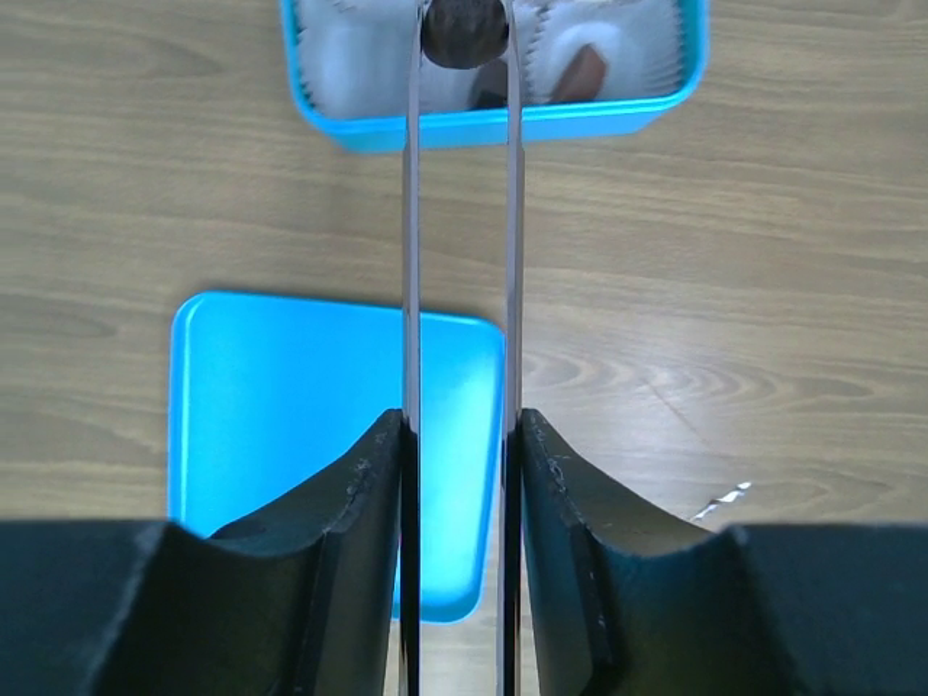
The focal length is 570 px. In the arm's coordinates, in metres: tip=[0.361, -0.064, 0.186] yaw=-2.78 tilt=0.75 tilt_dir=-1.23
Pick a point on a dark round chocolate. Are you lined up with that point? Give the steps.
Dark round chocolate: pixel (466, 21)
Going straight down, the gripper lands at: (458, 343)
Gap right in the picture ≈ 0.004 m
Gap up in the picture ≈ 0.109 m
Picture right, in the arm's axes = (cos(yaw), sin(yaw)) = (cos(-2.78), sin(-2.78)) = (-0.935, -0.354)
Picture up, in the arm's axes = (-sin(yaw), cos(yaw)) = (0.354, -0.935)
Move = gap right × picture right + gap up × picture up = 0.004 × (-0.935, -0.354) + 0.109 × (0.354, -0.935) = (0.035, -0.103) m
Target = tip + move = (0.361, -0.064) + (0.035, -0.103) = (0.396, -0.167) m
Distance to move = √(0.035² + (-0.103)²) = 0.109 m
Lined up (within 0.02 m)? 0.109 ≥ 0.02, so no
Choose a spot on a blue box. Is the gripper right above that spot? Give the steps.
Blue box: pixel (466, 129)
Going straight down, the gripper lands at: (458, 343)
Gap right in the picture ≈ 0.005 m
Gap up in the picture ≈ 0.105 m
Picture right, in the arm's axes = (cos(yaw), sin(yaw)) = (cos(-2.78), sin(-2.78)) = (-0.935, -0.354)
Picture up, in the arm's axes = (-sin(yaw), cos(yaw)) = (0.354, -0.935)
Move = gap right × picture right + gap up × picture up = 0.005 × (-0.935, -0.354) + 0.105 × (0.354, -0.935) = (0.032, -0.100) m
Target = tip + move = (0.361, -0.064) + (0.032, -0.100) = (0.393, -0.164) m
Distance to move = √(0.032² + (-0.100)²) = 0.105 m
Lined up (within 0.02 m)? 0.105 ≥ 0.02, so no
